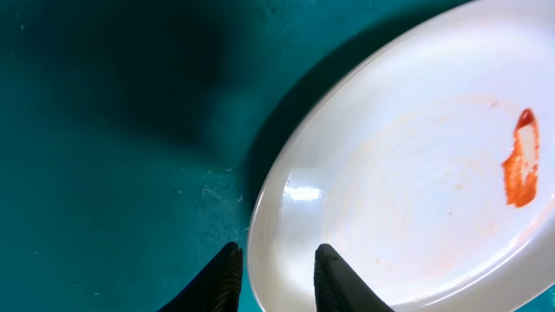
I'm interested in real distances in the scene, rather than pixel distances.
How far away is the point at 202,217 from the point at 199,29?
0.075m

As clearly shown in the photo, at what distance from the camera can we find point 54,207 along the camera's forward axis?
0.348ft

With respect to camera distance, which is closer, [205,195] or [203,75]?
[203,75]

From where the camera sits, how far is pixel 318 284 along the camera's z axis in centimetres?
8.8

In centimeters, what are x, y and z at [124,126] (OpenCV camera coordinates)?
(-5.4, -1.0, 9.8)

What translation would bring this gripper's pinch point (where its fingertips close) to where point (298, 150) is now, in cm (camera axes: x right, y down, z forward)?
(0.8, -3.6, 1.1)

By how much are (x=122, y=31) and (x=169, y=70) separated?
1.7 centimetres

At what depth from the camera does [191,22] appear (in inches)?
3.43

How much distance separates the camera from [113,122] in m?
0.096

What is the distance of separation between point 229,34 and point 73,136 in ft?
0.209

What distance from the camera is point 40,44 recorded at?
3.24 inches

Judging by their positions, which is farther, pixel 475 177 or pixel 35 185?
pixel 475 177

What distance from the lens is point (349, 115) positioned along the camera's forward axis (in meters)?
0.100

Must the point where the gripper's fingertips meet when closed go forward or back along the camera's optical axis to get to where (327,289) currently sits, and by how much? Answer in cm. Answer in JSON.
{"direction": "back", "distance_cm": 2.0}

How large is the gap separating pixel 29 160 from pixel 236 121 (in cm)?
7.3

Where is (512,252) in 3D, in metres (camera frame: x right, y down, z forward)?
(0.151, 0.062, 0.181)

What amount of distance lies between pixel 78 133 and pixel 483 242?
0.216m

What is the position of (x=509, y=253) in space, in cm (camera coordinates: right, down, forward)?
(15.0, 6.3, 18.1)

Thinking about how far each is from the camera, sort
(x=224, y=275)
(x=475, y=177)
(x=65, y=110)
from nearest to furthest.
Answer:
(x=224, y=275), (x=65, y=110), (x=475, y=177)

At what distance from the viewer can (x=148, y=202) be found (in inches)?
4.44

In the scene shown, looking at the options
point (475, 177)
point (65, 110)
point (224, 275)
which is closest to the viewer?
point (224, 275)

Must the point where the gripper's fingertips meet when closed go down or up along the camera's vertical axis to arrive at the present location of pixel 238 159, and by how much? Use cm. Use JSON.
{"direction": "up", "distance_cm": 3.3}

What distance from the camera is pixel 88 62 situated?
0.285ft

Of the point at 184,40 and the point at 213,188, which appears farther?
the point at 213,188

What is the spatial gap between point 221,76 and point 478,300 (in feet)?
0.719

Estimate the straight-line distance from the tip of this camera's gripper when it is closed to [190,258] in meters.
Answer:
0.055

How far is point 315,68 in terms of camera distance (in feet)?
0.330
